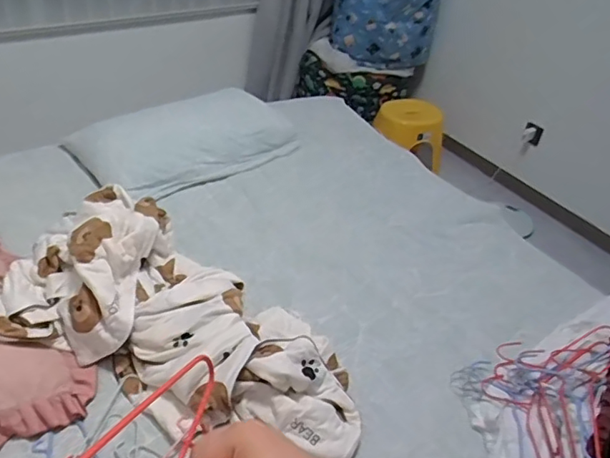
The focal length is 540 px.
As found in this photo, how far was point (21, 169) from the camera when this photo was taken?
163.1 cm

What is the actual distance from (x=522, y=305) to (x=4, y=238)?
4.411ft

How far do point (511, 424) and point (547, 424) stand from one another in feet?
0.210

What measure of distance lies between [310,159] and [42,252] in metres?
0.988

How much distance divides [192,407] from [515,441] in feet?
2.003

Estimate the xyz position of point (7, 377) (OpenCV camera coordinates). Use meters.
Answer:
(-0.544, 0.271, 0.985)

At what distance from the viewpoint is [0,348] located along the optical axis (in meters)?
1.007

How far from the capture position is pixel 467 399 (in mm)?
1107

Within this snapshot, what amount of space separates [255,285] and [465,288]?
54.8cm

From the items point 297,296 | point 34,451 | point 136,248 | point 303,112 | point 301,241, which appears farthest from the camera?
point 303,112

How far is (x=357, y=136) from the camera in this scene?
202.6 cm

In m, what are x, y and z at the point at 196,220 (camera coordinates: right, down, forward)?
(-0.308, -0.025, 1.523)

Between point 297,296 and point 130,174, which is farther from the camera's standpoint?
point 130,174

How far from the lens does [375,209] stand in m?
1.633

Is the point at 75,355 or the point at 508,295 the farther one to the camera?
the point at 508,295

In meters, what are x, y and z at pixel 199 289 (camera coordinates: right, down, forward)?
(-0.222, 0.127, 1.128)

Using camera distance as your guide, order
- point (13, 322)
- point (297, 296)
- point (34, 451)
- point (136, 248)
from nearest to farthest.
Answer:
1. point (34, 451)
2. point (13, 322)
3. point (136, 248)
4. point (297, 296)

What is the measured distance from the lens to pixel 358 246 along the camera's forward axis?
1.490 m

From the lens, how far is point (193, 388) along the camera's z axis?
0.991 m

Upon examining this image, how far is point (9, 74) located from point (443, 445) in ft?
7.870

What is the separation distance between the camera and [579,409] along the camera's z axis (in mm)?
1004

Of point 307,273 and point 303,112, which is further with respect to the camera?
point 303,112

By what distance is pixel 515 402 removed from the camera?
3.560 feet
